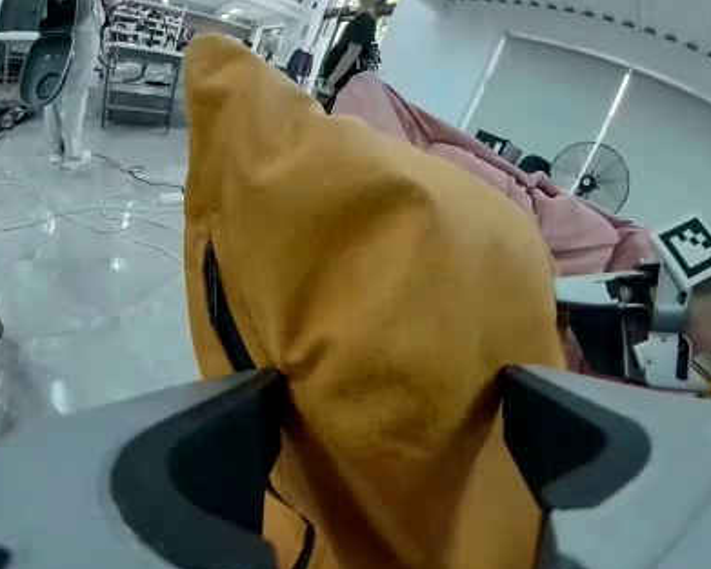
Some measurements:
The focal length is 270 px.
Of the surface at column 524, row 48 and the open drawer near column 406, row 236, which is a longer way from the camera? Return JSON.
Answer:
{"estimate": null}
Camera-to-surface at column 391, row 28 range in millimetres? Return JSON.
Answer:
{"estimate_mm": 3541}
From the camera, how far is the surface at column 368, row 373 in millimetres? Return JSON.
Answer:
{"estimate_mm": 102}
